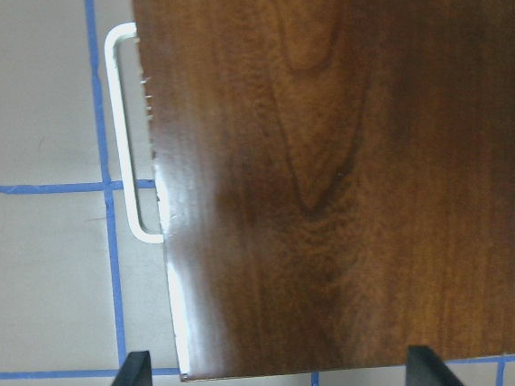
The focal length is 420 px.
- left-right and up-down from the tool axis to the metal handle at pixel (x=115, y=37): left: 4 in, up: 7 in
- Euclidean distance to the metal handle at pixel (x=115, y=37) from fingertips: 11 in
